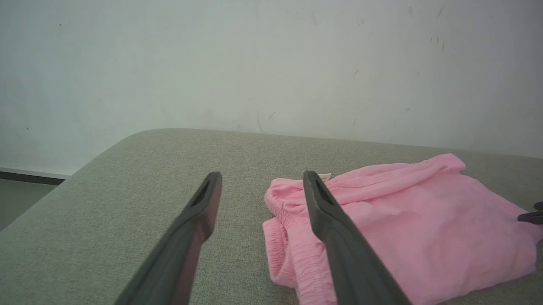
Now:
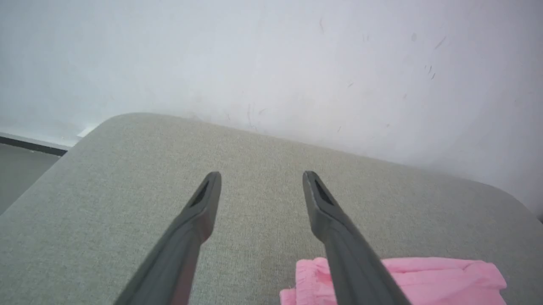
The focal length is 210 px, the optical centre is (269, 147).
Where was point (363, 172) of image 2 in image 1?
[391, 158]
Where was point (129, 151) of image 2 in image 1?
[140, 165]
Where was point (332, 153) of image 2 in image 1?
[352, 146]
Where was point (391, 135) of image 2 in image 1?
[417, 123]
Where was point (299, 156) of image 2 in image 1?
[314, 151]
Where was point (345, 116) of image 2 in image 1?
[359, 111]
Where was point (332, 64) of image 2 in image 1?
[332, 59]
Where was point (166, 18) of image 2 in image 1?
[172, 49]
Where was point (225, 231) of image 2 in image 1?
[234, 224]
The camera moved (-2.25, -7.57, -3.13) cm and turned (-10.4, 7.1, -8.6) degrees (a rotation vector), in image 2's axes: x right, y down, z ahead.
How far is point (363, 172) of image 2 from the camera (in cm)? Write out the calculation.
In image 1: (391, 158)
Lens distortion: small
Corrected for the turn = (391, 158) rotated by (10.4, -7.1, 8.6) degrees = (358, 136)
Parallax in y = 136 - 172 = -36 px
Pixels from centre = 136 - 147 = -11 px
Depth = (focal length * move down - pixels from centre * move ahead) / parallax = (210 * (-7.57) - (-11) * (-3.13)) / (-36) = (-1589.7 - 34.43) / (-36) = -1624.13 / (-36) = 45.1 cm
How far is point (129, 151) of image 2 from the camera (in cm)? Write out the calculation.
In image 1: (140, 165)
Lens distortion: small
Corrected for the turn = (140, 165) rotated by (10.4, -7.1, 8.6) degrees = (101, 103)
Parallax in y = 103 - 151 = -48 px
Pixels from centre = 103 - 147 = -44 px
Depth = (focal length * move down - pixels from centre * move ahead) / parallax = (210 * (-7.57) - (-44) * (-3.13)) / (-48) = (-1589.7 - 137.72) / (-48) = -1727.42 / (-48) = 36.0 cm
